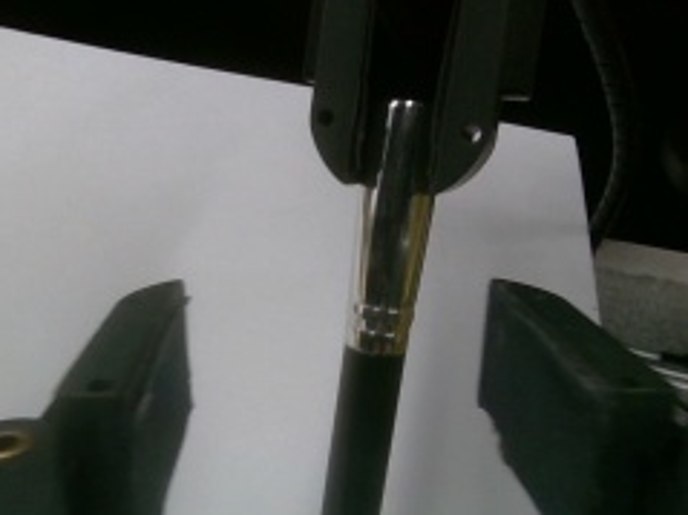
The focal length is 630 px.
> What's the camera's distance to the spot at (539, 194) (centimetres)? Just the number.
41.0
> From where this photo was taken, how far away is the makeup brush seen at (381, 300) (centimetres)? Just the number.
11.5
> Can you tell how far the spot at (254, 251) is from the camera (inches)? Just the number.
12.5
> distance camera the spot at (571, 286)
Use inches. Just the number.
13.1
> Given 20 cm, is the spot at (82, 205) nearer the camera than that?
no
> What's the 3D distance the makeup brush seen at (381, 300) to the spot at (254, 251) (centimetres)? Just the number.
21.1
